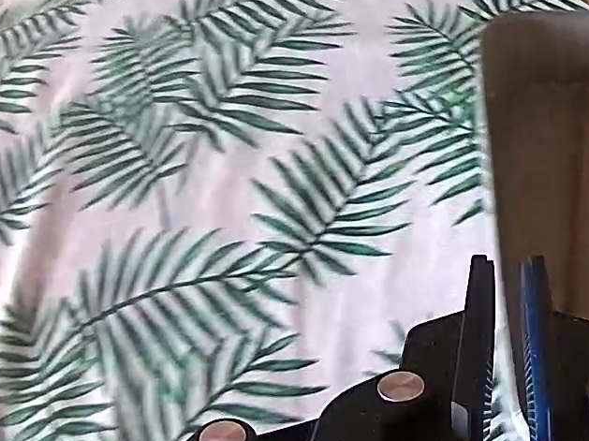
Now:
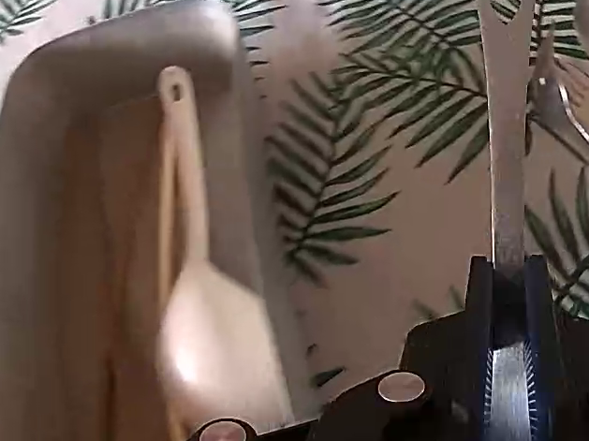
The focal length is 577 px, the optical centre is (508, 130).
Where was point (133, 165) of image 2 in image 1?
[572, 144]
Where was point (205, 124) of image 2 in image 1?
out of view
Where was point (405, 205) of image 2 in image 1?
out of view
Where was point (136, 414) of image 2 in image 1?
out of view
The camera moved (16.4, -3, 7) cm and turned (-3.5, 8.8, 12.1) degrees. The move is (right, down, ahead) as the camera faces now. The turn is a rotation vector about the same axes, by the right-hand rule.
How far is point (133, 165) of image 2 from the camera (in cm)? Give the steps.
Match in image 1: (572, 144)
Lens distortion: too large to triangulate
Depth ≈ 23.1 cm
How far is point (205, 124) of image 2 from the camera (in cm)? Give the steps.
Match in image 1: out of view, so can't triangulate
Depth ≈ 24.8 cm
